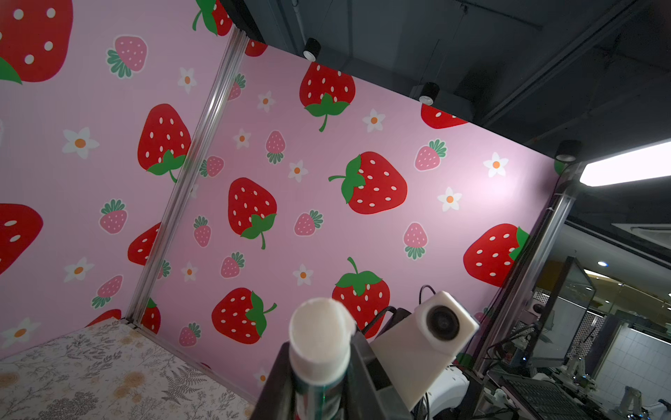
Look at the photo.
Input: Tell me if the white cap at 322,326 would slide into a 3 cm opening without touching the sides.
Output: Yes.
